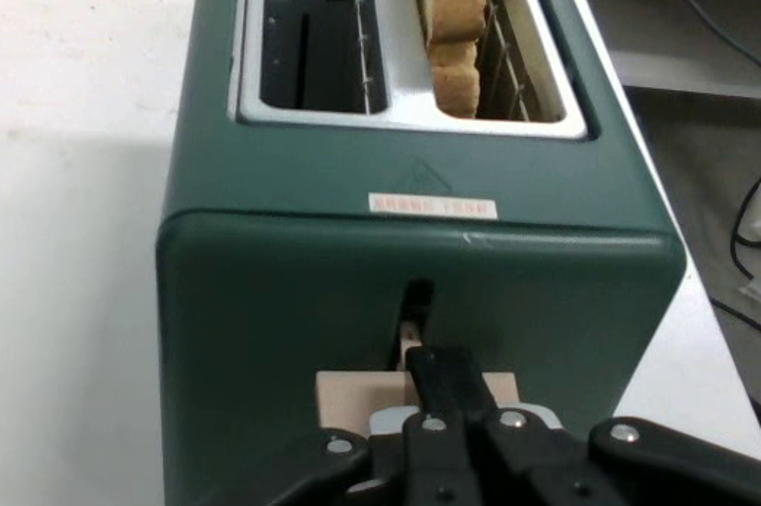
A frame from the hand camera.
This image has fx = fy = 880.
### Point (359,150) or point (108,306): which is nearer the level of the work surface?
Point (108,306).

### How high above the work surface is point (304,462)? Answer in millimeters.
175 millimetres.

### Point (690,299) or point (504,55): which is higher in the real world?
Point (504,55).

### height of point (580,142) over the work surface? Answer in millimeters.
161 millimetres.

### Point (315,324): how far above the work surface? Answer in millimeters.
131 millimetres.

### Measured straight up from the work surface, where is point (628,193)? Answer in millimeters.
160 millimetres.

